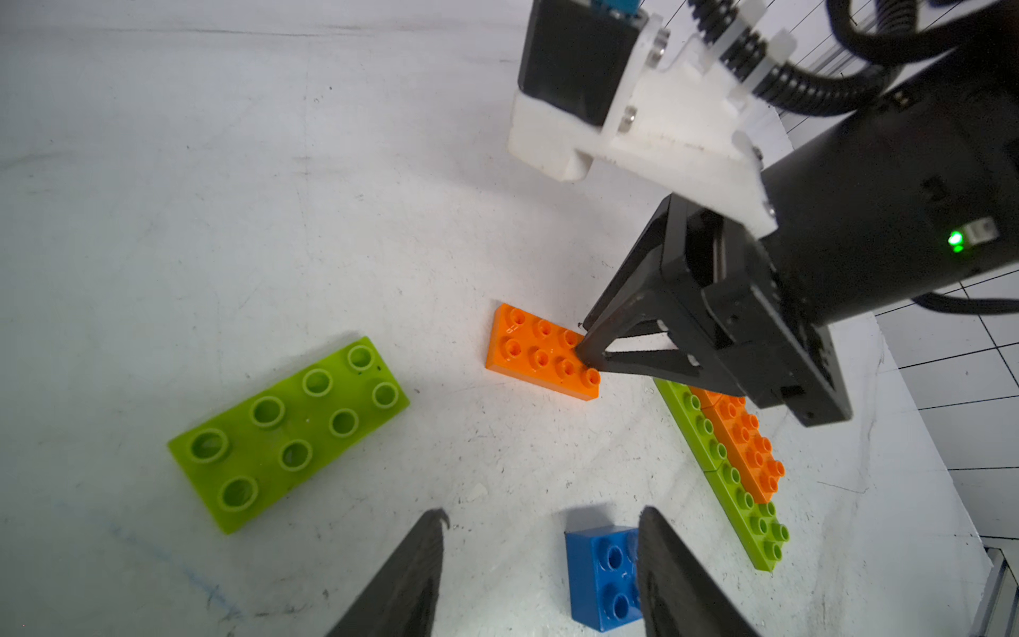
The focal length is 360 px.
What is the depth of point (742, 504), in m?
0.217
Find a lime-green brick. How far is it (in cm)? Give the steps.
Pixel: (249, 454)
Opposite edges: (266, 390), (318, 470)
Apparent span = √((318 - 266)² + (470 - 390)²) = 95 px
True span ≈ 3.0 cm
Distance from the camera = focal length · true span / apparent span = 360 · 3.0 / 95 = 11.4 cm
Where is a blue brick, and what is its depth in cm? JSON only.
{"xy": [599, 549], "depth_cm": 15.0}
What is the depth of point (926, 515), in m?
0.384
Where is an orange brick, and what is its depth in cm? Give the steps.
Pixel: (532, 346)
Opposite edges: (536, 384), (556, 325)
Apparent span = √((556 - 536)² + (384 - 325)²) = 62 px
True span ≈ 3.2 cm
Distance from the camera = focal length · true span / apparent span = 360 · 3.2 / 62 = 18.6 cm
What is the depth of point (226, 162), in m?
0.145
